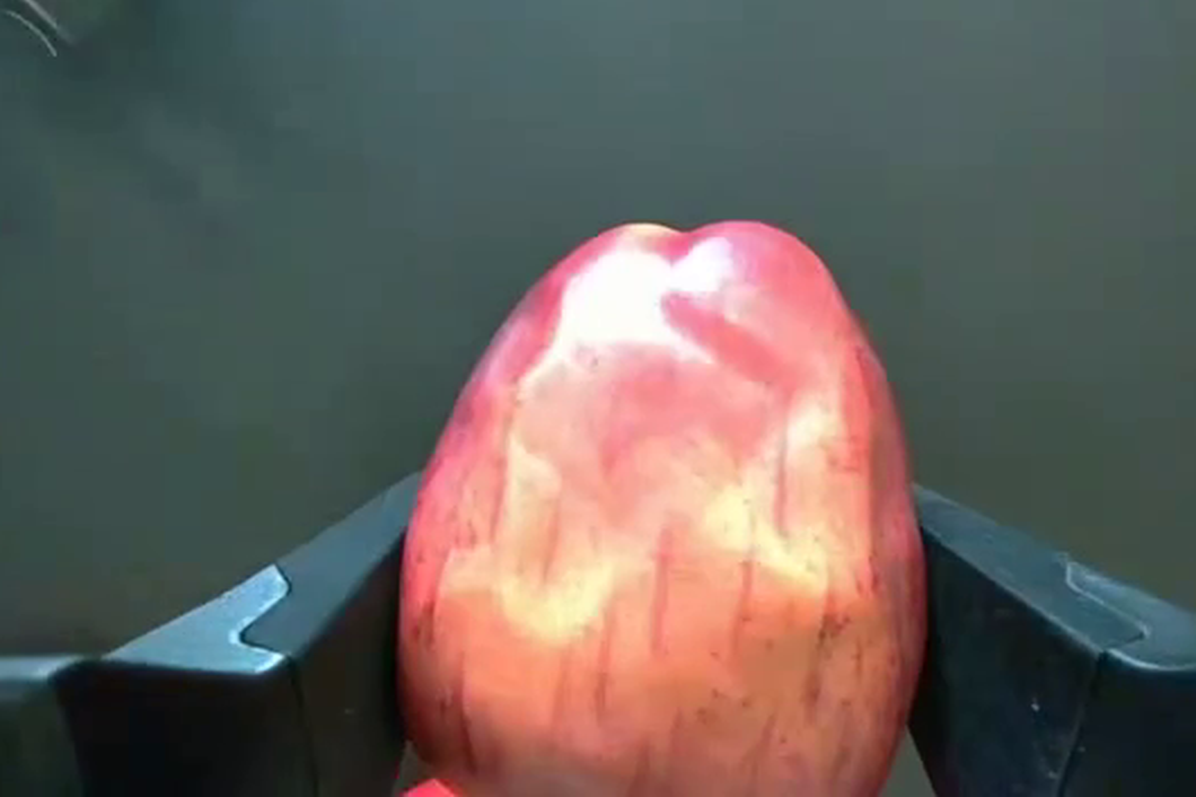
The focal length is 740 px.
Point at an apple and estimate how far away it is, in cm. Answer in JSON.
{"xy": [660, 626], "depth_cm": 7.4}
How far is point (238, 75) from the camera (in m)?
0.198
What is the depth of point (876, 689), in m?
0.076
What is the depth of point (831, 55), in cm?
19.2
